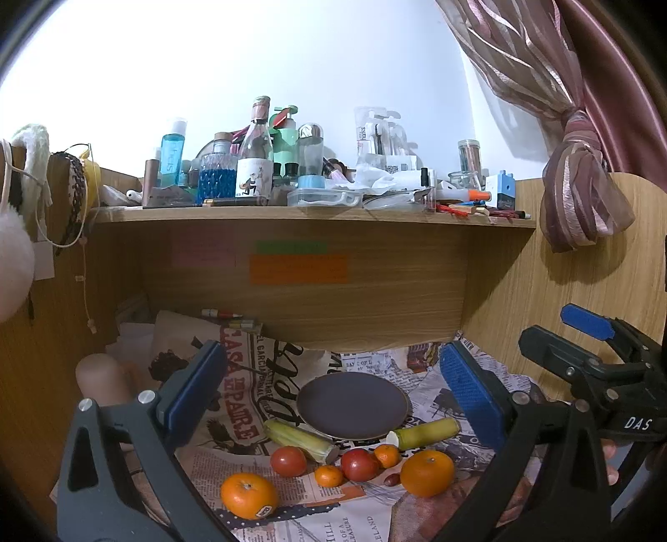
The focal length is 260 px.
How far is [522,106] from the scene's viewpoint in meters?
0.30

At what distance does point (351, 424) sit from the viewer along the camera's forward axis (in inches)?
14.20

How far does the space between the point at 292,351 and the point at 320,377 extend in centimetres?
8.3

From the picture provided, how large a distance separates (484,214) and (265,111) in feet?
1.18

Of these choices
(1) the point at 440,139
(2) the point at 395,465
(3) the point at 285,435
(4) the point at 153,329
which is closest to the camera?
(2) the point at 395,465

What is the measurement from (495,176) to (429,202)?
0.23 metres

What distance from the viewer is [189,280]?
479 mm

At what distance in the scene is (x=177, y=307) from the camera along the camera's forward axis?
480 mm

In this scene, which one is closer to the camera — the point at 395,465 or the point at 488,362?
the point at 395,465

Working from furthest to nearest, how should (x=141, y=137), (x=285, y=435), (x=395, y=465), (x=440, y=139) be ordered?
(x=440, y=139) > (x=141, y=137) > (x=285, y=435) > (x=395, y=465)

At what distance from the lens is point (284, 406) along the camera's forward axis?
401 millimetres

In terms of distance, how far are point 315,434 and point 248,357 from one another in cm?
17.2

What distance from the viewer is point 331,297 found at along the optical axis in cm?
54.4

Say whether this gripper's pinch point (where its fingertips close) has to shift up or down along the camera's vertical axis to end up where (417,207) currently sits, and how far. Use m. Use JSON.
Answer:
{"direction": "up", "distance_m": 0.118}

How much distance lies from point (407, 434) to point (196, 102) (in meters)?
0.75

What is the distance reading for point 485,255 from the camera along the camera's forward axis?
1.715ft

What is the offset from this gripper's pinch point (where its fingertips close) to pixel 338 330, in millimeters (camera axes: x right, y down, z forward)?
(11, 101, 427)

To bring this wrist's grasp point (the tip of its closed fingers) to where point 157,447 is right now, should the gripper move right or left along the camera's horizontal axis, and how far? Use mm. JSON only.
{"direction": "left", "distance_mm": 45}

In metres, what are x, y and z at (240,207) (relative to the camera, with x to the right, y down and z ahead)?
(-0.107, -0.071, 0.277)

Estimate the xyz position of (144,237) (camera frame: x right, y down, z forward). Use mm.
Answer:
(-407, -69, 442)

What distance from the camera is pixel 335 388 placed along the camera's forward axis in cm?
45.3

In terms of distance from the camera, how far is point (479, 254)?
542 mm

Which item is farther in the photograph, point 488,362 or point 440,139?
point 440,139

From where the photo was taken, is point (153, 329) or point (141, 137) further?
point (141, 137)

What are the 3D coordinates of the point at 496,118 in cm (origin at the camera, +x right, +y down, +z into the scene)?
(41.0, -37.7, 46.4)

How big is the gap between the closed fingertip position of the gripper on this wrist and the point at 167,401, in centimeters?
8.8

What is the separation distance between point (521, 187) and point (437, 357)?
0.46 metres
